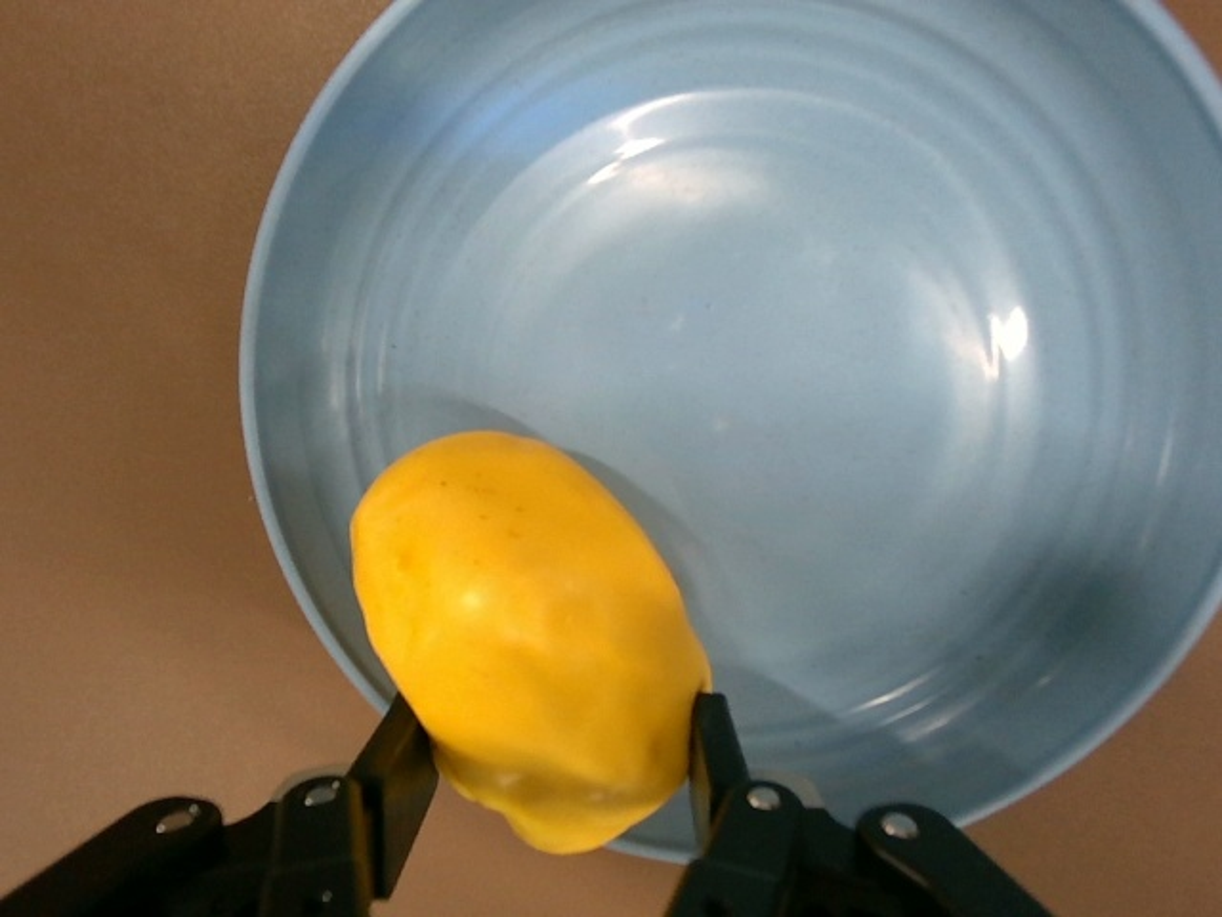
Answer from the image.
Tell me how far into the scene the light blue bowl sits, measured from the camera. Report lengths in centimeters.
roughly 15.6 centimetres

